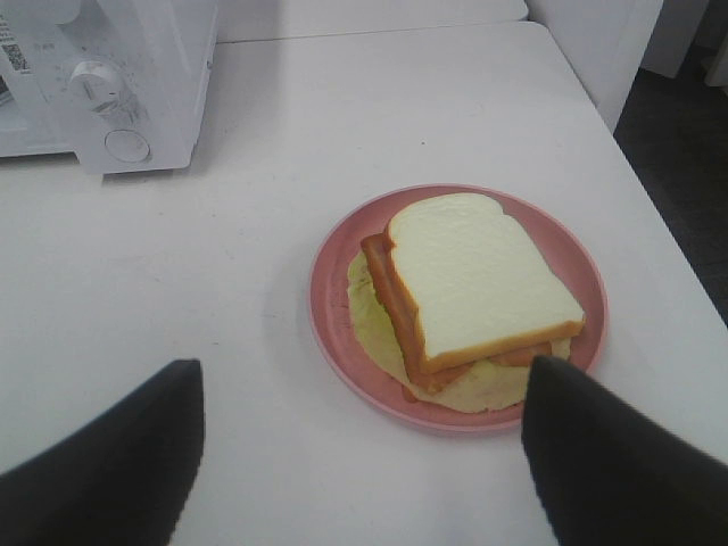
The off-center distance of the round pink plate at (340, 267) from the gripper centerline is 1 centimeter to the left.
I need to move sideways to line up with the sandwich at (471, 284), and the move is 8 centimeters to the right.
